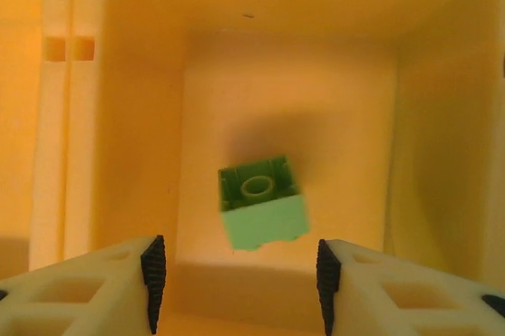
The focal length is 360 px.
Side offset from my fingertips to the small lime green lego?
Answer: right by 0.8 centimetres
how far is the small lime green lego in front of gripper along the direction its pointing
Answer: 4.1 centimetres
